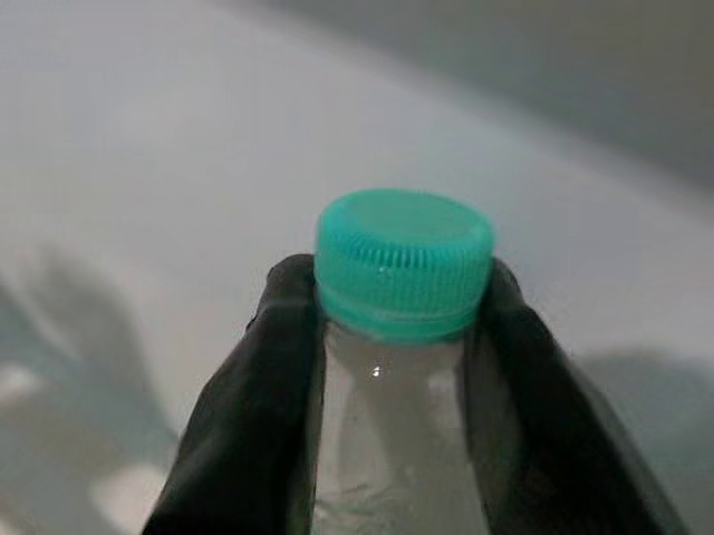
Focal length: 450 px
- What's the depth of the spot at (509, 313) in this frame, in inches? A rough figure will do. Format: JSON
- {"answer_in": 3}
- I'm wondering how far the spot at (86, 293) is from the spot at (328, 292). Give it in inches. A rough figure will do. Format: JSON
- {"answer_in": 7}
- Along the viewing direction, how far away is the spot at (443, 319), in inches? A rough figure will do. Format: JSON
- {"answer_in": 3}
